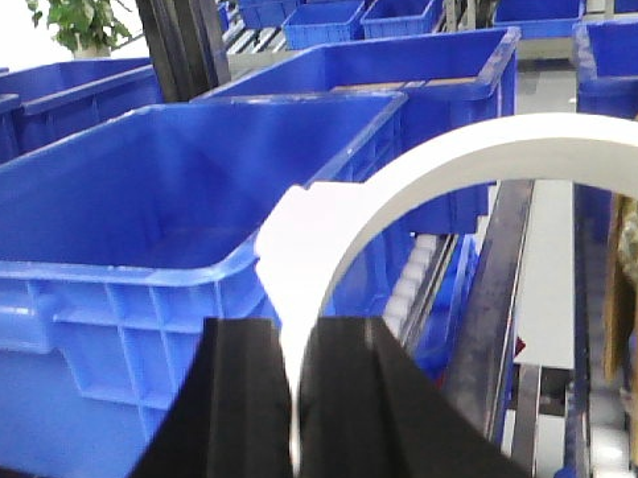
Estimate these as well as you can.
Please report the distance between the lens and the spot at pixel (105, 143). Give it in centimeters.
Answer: Around 68.6 cm.
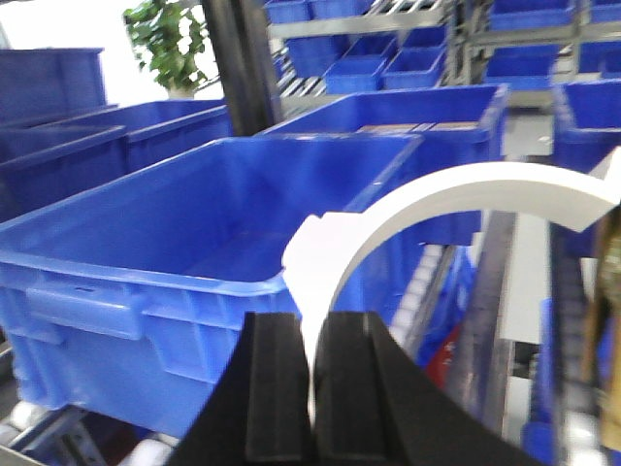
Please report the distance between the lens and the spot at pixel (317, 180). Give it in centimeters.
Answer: Around 72.5 cm.
